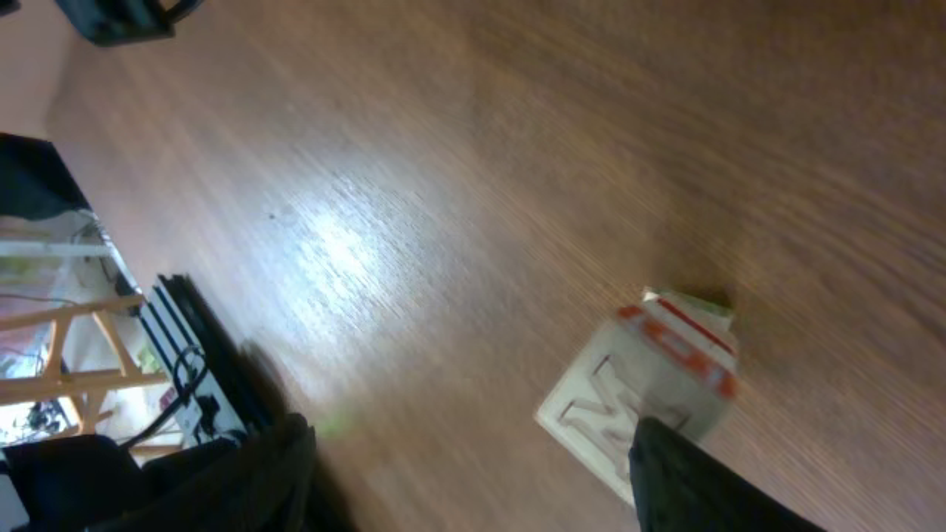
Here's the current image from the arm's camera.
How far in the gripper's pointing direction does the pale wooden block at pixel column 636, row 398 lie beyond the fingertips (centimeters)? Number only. 1.2
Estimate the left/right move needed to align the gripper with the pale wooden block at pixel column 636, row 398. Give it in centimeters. right 3.7
